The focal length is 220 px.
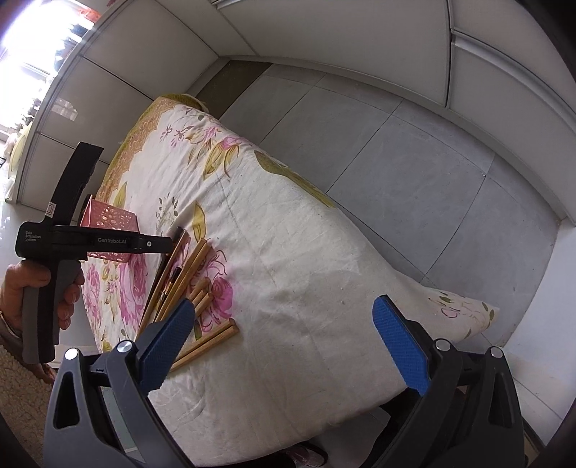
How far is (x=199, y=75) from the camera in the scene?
2.917ft

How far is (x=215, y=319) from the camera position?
0.21 meters

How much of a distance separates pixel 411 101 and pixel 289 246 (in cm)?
58.2

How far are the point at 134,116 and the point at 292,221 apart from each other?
44.90 inches

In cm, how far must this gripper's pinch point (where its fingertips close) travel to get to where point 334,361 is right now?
6.8

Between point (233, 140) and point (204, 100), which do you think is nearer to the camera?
point (233, 140)

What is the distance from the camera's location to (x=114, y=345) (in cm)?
32.0

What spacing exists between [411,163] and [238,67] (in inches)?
39.08

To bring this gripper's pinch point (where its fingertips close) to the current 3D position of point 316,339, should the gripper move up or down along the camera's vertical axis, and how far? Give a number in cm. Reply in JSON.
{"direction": "down", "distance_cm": 4.0}

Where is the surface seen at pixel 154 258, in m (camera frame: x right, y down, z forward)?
(-0.189, 0.030, 0.283)

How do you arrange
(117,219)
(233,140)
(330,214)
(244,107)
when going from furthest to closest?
(244,107) > (117,219) > (233,140) > (330,214)

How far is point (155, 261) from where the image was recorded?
279 millimetres

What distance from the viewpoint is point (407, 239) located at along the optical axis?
41.9 centimetres

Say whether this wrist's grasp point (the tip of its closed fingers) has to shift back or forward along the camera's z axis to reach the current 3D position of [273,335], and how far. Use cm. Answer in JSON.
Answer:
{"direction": "forward", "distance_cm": 4.3}

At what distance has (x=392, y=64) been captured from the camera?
0.34m

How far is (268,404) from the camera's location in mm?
159

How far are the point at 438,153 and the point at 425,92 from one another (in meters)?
0.15

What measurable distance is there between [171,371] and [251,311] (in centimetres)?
16.6

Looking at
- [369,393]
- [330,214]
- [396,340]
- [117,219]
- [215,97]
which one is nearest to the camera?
[396,340]

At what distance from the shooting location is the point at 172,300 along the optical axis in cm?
23.8

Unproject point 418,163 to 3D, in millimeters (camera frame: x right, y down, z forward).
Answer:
(315, -175, 431)

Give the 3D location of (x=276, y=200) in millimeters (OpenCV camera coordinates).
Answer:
(-7, -34, 199)

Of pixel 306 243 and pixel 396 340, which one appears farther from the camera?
pixel 306 243

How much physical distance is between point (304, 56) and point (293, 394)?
2.657 feet

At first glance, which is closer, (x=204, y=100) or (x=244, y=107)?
(x=244, y=107)

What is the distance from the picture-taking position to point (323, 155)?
0.55 m

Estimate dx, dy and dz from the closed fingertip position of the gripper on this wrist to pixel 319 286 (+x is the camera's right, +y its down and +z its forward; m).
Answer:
(0.025, -0.001, 0.032)
